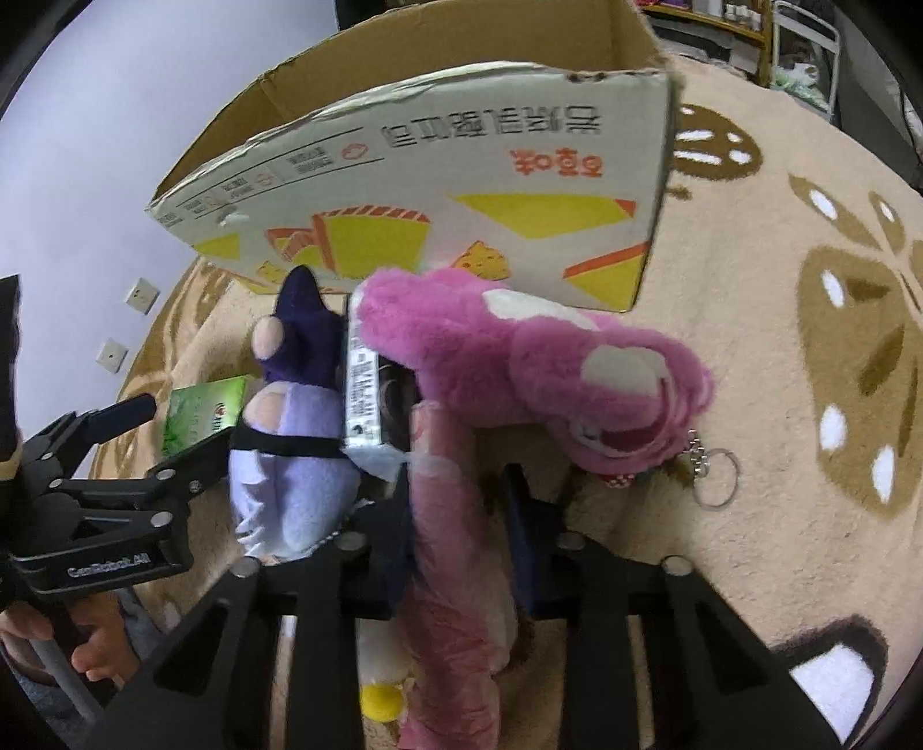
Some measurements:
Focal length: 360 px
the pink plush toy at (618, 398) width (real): 4.0 cm.
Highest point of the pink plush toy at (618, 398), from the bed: 6.2 cm.
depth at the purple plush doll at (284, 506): 9.6 cm.
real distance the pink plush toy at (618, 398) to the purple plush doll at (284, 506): 9.9 cm.
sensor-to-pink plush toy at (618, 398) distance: 7.6 cm.
